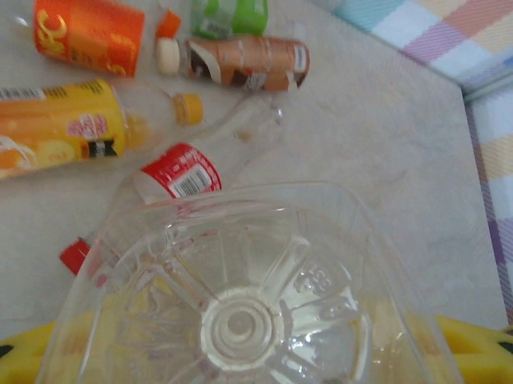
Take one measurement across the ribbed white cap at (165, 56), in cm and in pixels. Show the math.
Physical size ≈ 2.3 cm
Endpoints: (156, 56), (179, 56)
Size in the image = 179 − 156 = 23 px
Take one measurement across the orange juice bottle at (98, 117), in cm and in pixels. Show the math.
Physical size ≈ 5.8 cm
Endpoints: (95, 80), (102, 156)
Size in the image = √((102 − 95)² + (156 − 80)²) = 76 px
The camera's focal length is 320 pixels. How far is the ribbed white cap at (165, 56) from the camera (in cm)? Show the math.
Depth = focal length × physical size / size in the image = 320 × 2.3 / 23 = 32.0 cm
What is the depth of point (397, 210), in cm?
47.1
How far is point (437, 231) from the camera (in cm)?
51.1
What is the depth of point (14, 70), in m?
0.260
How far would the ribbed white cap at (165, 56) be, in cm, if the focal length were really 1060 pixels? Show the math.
Depth = focal length × physical size / size in the image = 1060 × 2.3 / 23 = 106.0 cm
